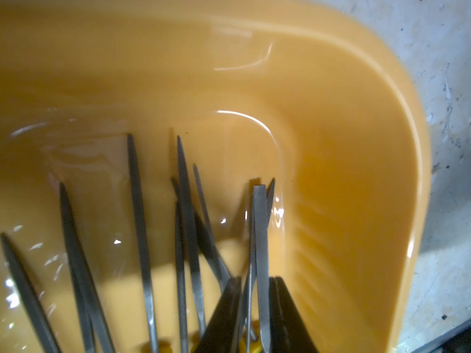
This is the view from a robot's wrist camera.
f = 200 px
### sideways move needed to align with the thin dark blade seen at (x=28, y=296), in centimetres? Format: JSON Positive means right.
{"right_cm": -9.8}

